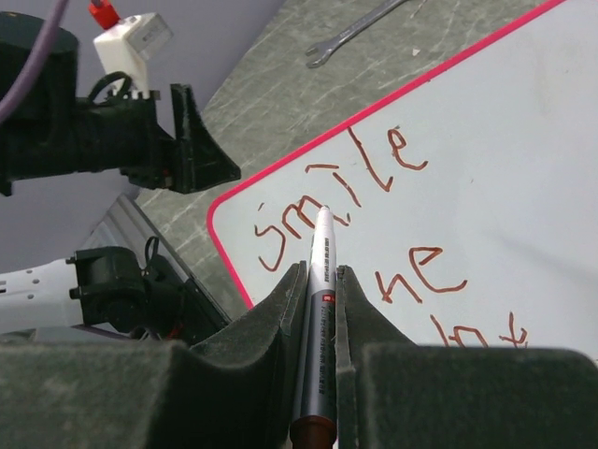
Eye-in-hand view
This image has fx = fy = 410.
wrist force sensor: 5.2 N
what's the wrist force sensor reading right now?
the wrist force sensor reads 5.2 N.
Determine whether the marker at (321, 238) is located at a distance greater than 30 cm from the camera.
no
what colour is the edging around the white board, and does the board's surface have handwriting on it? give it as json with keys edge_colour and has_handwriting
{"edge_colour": "pink", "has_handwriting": true}
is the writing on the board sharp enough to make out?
yeah, mostly clear
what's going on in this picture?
a dark gripper is holding a pen over a white board with handwriting on it, with another robot arm off to the left and a wrench lying near the top.
Taking the surface at (136, 58) as the reference, how far behind it is the surface at (49, 235) in depth (centimetres)? Digits only.
37.6
